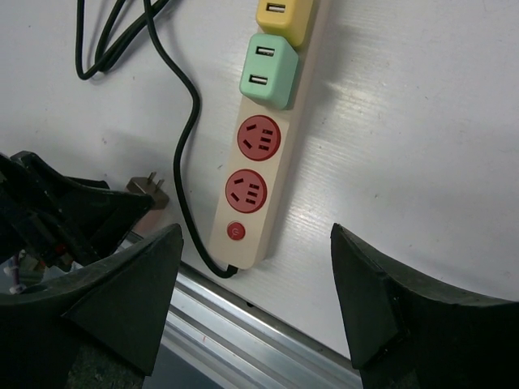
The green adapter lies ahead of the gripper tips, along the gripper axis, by eleven centimetres.
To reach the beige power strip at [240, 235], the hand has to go left.
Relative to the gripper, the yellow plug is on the right.
